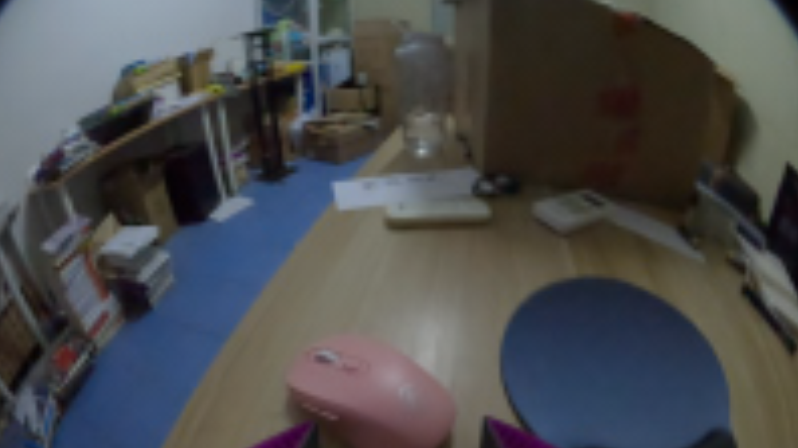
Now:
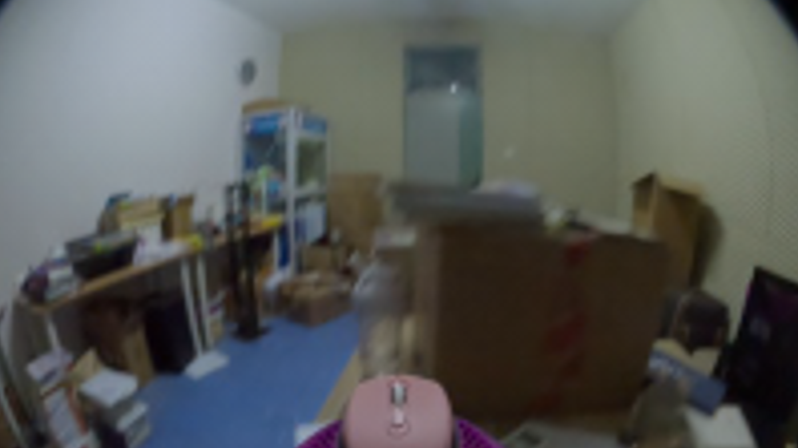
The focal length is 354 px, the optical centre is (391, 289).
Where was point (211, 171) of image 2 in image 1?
[229, 30]
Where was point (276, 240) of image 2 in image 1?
[299, 85]
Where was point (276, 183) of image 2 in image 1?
[298, 32]
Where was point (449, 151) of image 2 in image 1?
hidden
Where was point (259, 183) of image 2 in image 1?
[280, 34]
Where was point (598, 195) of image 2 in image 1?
hidden
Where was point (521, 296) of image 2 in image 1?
[576, 48]
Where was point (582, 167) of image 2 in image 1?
hidden
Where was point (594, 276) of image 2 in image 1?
[644, 51]
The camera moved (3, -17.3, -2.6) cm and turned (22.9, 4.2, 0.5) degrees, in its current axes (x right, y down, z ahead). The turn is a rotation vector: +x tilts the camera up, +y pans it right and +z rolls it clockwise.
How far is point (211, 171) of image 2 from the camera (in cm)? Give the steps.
Same point in image 1: (229, 30)
Lens distortion: too large to triangulate
Depth ≈ 292.1 cm
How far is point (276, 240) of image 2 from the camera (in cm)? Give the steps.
Same point in image 1: (299, 85)
Lens distortion: too large to triangulate
Depth ≈ 316.4 cm
